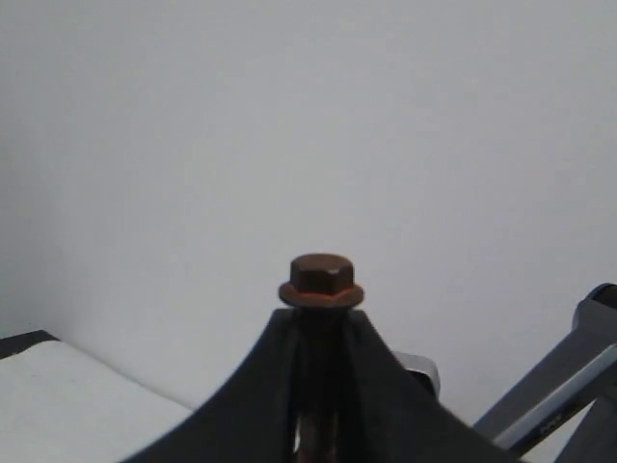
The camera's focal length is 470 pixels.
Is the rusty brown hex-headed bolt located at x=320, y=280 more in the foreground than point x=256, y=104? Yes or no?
yes
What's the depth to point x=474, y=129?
around 574mm
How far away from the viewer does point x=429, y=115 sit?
around 587mm
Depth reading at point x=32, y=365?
around 736mm
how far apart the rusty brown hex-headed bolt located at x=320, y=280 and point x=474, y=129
around 518mm
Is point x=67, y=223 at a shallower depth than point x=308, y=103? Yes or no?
no
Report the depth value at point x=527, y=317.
around 583mm
